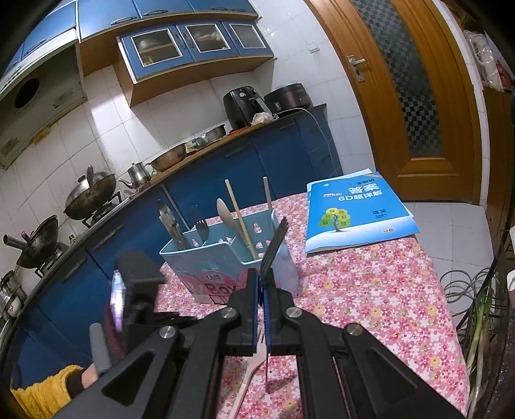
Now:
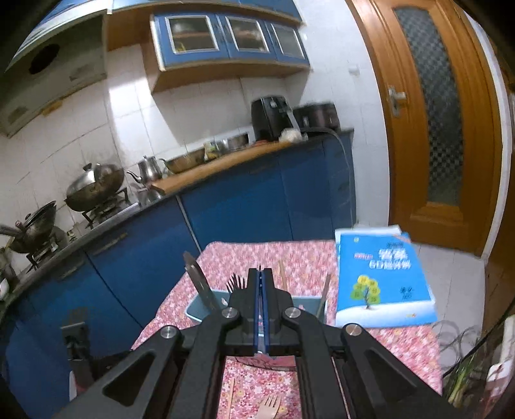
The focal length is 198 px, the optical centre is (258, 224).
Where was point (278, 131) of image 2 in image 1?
[251, 118]
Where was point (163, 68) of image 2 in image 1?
[135, 82]
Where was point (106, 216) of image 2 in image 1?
[103, 216]
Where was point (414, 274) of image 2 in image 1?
[387, 199]
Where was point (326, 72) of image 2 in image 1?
[288, 56]
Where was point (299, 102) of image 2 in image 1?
[270, 90]
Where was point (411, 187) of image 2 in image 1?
[392, 146]
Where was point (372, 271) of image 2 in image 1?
[341, 203]
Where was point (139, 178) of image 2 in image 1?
[130, 183]
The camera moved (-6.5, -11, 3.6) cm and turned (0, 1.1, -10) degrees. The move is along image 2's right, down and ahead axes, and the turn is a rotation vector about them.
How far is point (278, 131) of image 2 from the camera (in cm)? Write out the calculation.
In image 1: (251, 118)
Lens distortion: too large to triangulate
Estimated depth ≈ 104.4 cm
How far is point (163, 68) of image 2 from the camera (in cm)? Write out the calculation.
In image 1: (135, 82)
Lens distortion: too large to triangulate
Estimated depth ≈ 60.4 cm
